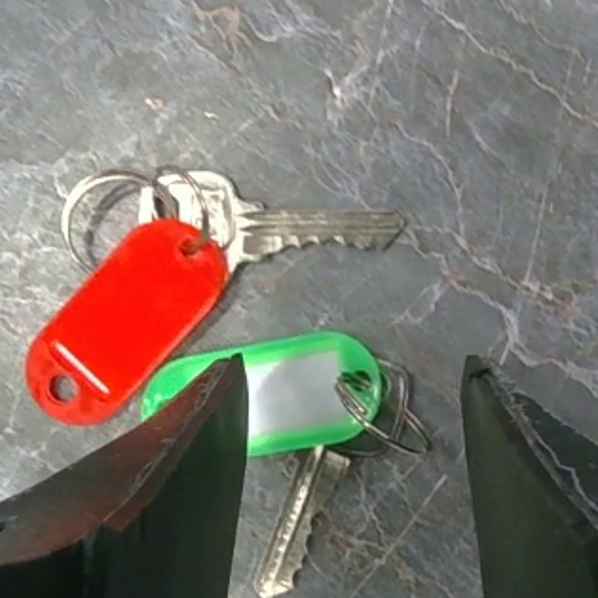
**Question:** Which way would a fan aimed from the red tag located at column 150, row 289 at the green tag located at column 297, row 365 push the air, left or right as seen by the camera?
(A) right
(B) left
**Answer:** (A)

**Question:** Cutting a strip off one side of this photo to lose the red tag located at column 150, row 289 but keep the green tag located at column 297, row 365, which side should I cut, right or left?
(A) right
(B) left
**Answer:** (B)

